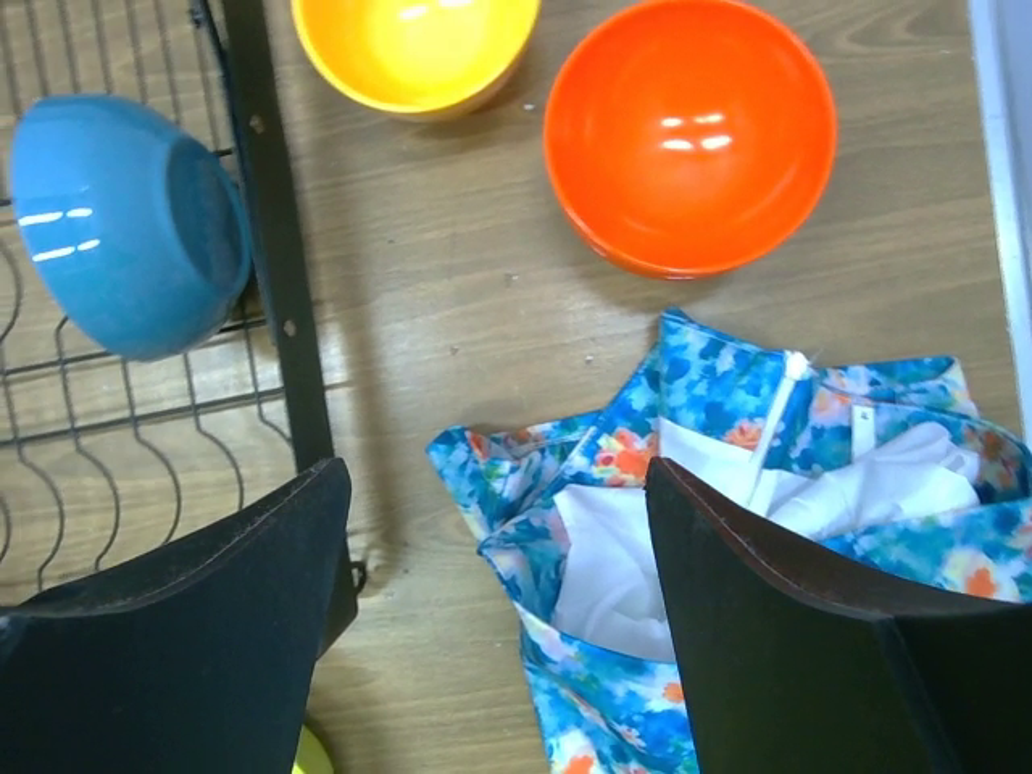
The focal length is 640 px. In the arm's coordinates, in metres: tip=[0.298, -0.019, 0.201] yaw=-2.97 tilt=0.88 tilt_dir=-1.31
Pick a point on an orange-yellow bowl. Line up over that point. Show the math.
Orange-yellow bowl: at (424, 60)
Where the gripper would land: (548, 428)
Gap right in the image ≈ -0.057 m
Gap up in the image ≈ 0.185 m
Image right, in the arm's axes = (cos(yaw), sin(yaw)) = (cos(-2.97), sin(-2.97)) = (-0.985, -0.171)
Image up, in the arm's axes = (-sin(yaw), cos(yaw)) = (0.171, -0.985)
Move = gap right × image right + gap up × image up = -0.057 × (-0.985, -0.171) + 0.185 × (0.171, -0.985) = (0.088, -0.172) m
New position = tip + move = (0.298, -0.019) + (0.088, -0.172) = (0.386, -0.191) m
Length of the move = √(0.088² + (-0.172)²) = 0.193 m
Lined up already (within 0.02 m)? 0.193 ≥ 0.02, so no
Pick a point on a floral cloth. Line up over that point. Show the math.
Floral cloth: at (610, 708)
Where the gripper would land: (548, 428)
Gap right in the image ≈ 0.029 m
Gap up in the image ≈ -0.103 m
Image right, in the arm's axes = (cos(yaw), sin(yaw)) = (cos(-2.97), sin(-2.97)) = (-0.985, -0.171)
Image up, in the arm's axes = (-sin(yaw), cos(yaw)) = (0.171, -0.985)
Move = gap right × image right + gap up × image up = 0.029 × (-0.985, -0.171) + (-0.103) × (0.171, -0.985) = (-0.046, 0.096) m
New position = tip + move = (0.298, -0.019) + (-0.046, 0.096) = (0.252, 0.077) m
Length of the move = √((-0.046)² + 0.096²) = 0.106 m
Lined up already (within 0.02 m)? 0.106 ≥ 0.02, so no
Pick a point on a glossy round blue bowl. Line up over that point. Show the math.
Glossy round blue bowl: at (126, 208)
Where the gripper would land: (548, 428)
Gap right in the image ≈ -0.152 m
Gap up in the image ≈ 0.091 m
Image right, in the arm's axes = (cos(yaw), sin(yaw)) = (cos(-2.97), sin(-2.97)) = (-0.985, -0.171)
Image up, in the arm's axes = (-sin(yaw), cos(yaw)) = (0.171, -0.985)
Move = gap right × image right + gap up × image up = -0.152 × (-0.985, -0.171) + 0.091 × (0.171, -0.985) = (0.165, -0.064) m
New position = tip + move = (0.298, -0.019) + (0.165, -0.064) = (0.463, -0.083) m
Length of the move = √(0.165² + (-0.064)²) = 0.177 m
Lined up already (within 0.02 m)? 0.177 ≥ 0.02, so no
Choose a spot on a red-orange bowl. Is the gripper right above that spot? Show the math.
Red-orange bowl: at (694, 128)
Where the gripper would land: (548, 428)
Gap right in the image ≈ 0.068 m
Gap up in the image ≈ 0.131 m
Image right, in the arm's axes = (cos(yaw), sin(yaw)) = (cos(-2.97), sin(-2.97)) = (-0.985, -0.171)
Image up, in the arm's axes = (-sin(yaw), cos(yaw)) = (0.171, -0.985)
Move = gap right × image right + gap up × image up = 0.068 × (-0.985, -0.171) + 0.131 × (0.171, -0.985) = (-0.045, -0.141) m
New position = tip + move = (0.298, -0.019) + (-0.045, -0.141) = (0.253, -0.160) m
Length of the move = √((-0.045)² + (-0.141)²) = 0.148 m
Lined up (within 0.02 m)? 0.148 ≥ 0.02, so no
